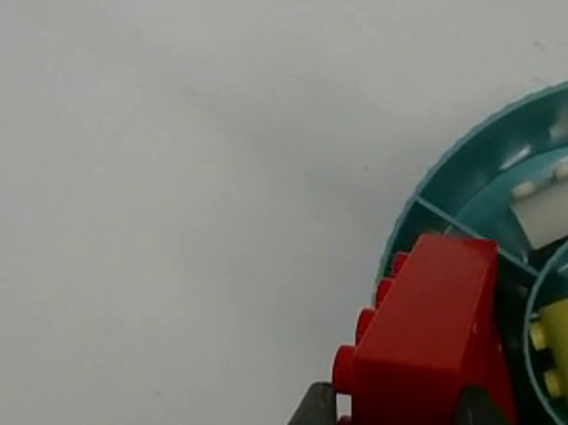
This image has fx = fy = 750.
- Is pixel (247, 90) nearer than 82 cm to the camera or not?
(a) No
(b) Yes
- b
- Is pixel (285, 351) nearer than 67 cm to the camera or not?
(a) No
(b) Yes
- b
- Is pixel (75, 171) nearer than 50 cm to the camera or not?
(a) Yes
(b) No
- a
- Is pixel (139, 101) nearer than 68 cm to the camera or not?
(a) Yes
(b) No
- a
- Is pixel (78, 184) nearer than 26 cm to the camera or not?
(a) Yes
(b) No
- b
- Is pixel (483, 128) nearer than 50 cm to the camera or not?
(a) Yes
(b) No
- a
